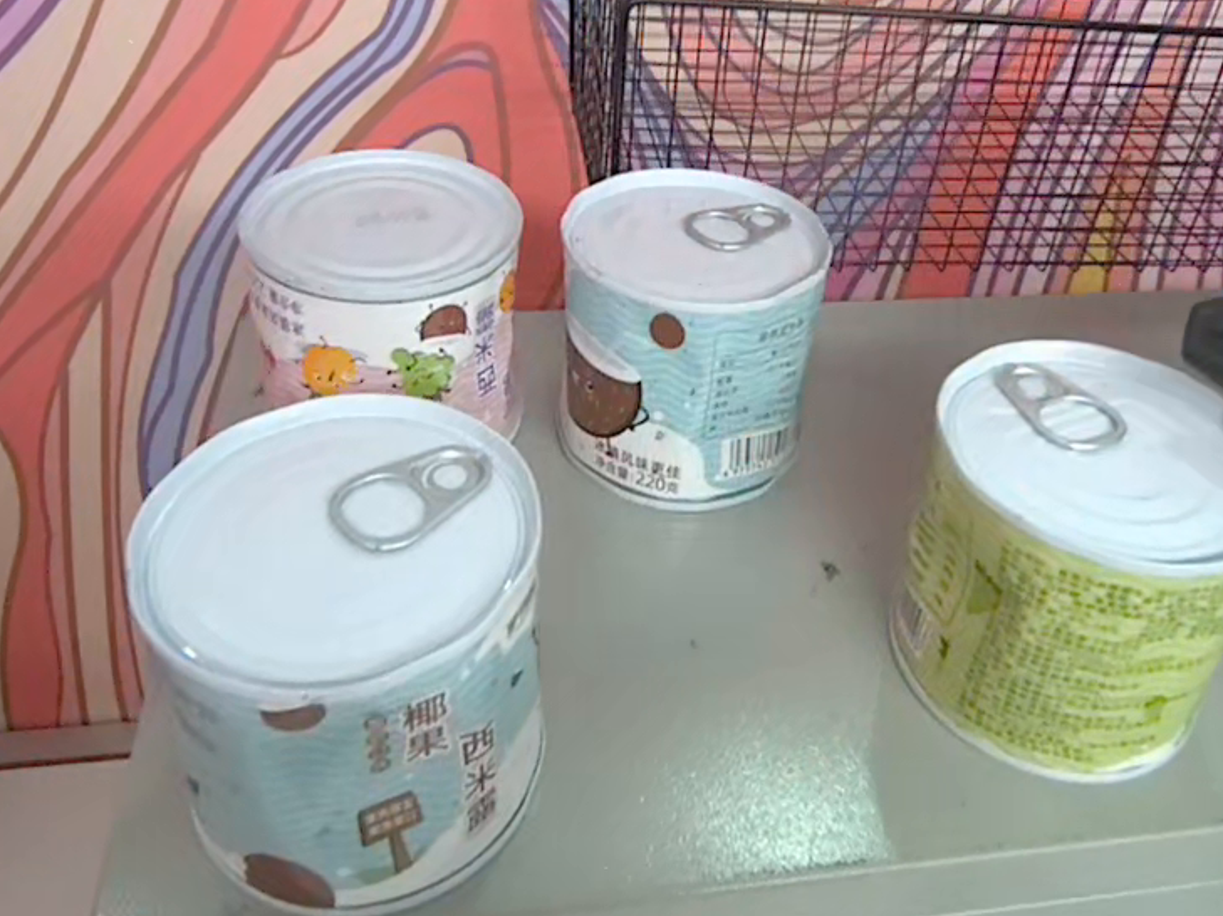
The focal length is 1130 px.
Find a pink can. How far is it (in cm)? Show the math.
Position in the image: (381, 296)
Opposite edges: (252, 285), (511, 294)
Apparent size = √((511 − 252)² + (294 − 285)²) = 259 px
True size ≈ 6.6 cm
Depth = focal length × true size ÷ apparent size = 1130 × 6.6 ÷ 259 = 28.8 cm
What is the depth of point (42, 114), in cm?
50.7
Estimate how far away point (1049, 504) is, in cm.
23.5
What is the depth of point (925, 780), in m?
0.252
